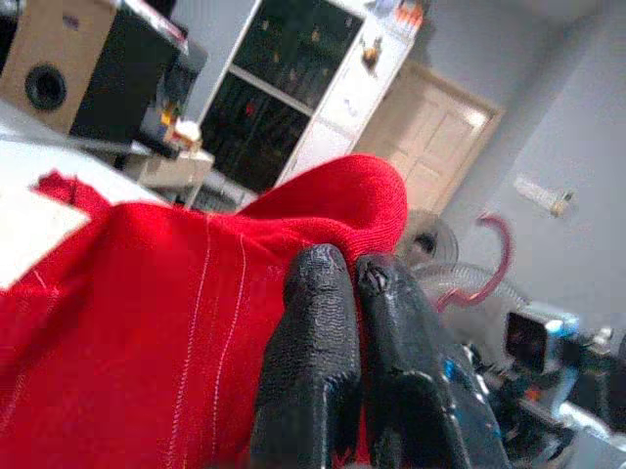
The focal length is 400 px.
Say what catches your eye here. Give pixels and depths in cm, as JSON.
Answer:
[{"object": "cloth", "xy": [197, 294], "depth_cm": 11.7}]

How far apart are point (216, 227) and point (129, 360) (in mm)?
46

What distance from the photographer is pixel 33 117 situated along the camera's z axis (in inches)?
35.30

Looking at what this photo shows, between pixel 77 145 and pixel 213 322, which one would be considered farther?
pixel 77 145

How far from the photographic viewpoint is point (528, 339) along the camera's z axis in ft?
0.921

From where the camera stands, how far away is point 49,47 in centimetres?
87.4

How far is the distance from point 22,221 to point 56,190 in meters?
0.152

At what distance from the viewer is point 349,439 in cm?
5.9

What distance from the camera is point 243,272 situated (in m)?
0.116

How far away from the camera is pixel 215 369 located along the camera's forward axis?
0.342 feet

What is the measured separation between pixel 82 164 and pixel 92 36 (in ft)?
0.971

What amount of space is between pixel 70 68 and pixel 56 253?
3.142 feet

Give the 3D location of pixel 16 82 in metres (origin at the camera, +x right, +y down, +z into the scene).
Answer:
(-0.678, -0.351, 0.888)

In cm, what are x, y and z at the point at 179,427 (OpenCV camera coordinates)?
(-3.4, 4.7, 9.7)

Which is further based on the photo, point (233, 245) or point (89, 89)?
point (89, 89)

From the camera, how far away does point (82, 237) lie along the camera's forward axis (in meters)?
0.135

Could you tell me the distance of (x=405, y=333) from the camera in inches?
2.53

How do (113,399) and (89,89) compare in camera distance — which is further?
(89,89)
